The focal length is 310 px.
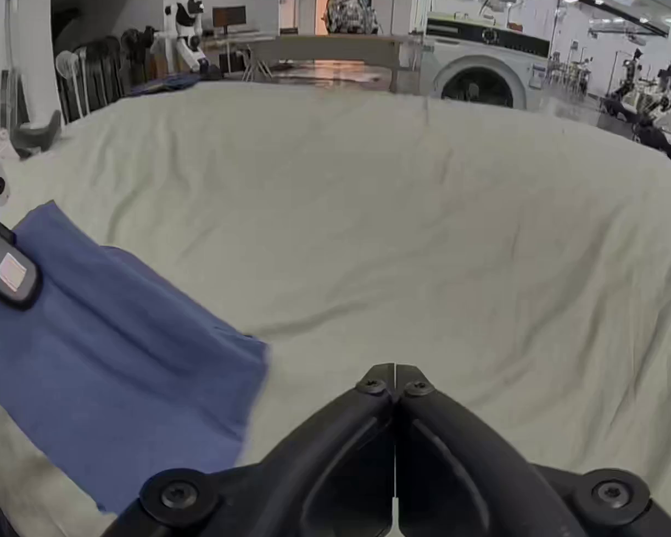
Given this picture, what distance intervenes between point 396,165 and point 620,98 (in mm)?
6908

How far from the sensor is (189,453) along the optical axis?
16.6 cm

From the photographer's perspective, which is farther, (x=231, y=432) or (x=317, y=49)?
(x=317, y=49)

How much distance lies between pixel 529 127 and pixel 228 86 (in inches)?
37.37

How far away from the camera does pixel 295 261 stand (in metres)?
0.291

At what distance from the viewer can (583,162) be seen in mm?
445

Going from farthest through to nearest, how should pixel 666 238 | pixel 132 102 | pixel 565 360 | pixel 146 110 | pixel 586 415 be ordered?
pixel 132 102
pixel 146 110
pixel 666 238
pixel 565 360
pixel 586 415

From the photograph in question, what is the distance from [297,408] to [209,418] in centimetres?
6.0

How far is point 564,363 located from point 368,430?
197 millimetres

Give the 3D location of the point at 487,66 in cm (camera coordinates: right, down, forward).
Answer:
(64.2, -88.5, 105.8)

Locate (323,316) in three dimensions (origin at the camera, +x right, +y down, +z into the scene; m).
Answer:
(-0.010, 0.038, 0.246)

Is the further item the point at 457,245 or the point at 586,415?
the point at 457,245

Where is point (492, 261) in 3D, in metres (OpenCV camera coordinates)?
(0.151, -0.004, 0.275)

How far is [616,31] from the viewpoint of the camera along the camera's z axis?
11.005 feet

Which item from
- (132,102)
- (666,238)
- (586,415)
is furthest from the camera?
(132,102)

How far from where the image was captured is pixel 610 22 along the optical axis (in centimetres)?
333.5

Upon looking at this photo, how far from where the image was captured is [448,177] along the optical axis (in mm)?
392

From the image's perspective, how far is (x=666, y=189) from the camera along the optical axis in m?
0.373

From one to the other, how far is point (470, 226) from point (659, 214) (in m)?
0.373

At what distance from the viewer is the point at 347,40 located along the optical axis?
41.56 inches

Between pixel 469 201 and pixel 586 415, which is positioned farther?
pixel 469 201

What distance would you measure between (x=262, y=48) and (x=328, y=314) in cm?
150.5

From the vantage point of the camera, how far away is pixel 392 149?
464 mm
